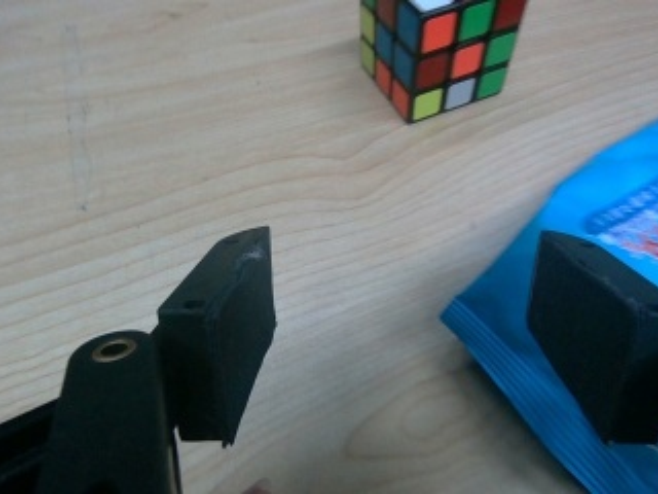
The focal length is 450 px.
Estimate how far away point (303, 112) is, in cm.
22.9
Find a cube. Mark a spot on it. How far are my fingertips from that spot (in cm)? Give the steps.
Where the fingertips would meet: at (399, 277), depth ≈ 11.4 cm
Cube: at (439, 44), depth ≈ 18.9 cm
Forward = object depth − fingertip depth = 18.9 − 11.4 = 7.5 cm
Right of the fingertips ≈ 2.3 cm
Down from the fingertips ≈ -9.4 cm
Distance = √(forward² + right² + down²) = √(7.5² + 2.3² + (-9.4)²) = 12.2 cm
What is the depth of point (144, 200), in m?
0.200
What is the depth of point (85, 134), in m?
0.223
